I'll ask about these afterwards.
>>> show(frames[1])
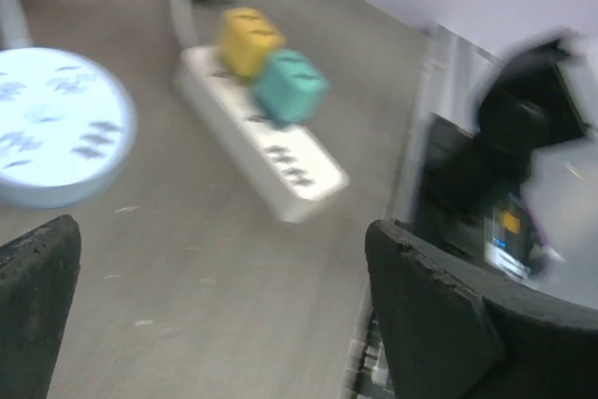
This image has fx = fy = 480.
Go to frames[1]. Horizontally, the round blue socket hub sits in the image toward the left.
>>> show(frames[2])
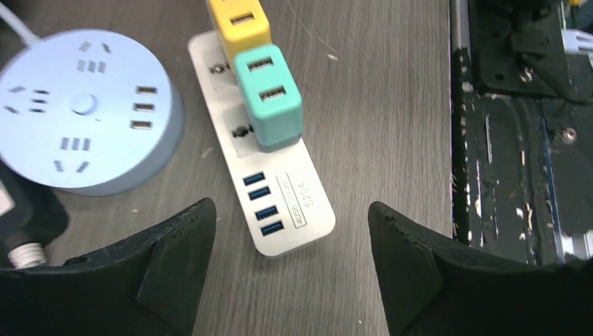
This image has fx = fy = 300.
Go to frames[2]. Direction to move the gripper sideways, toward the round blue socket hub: left.
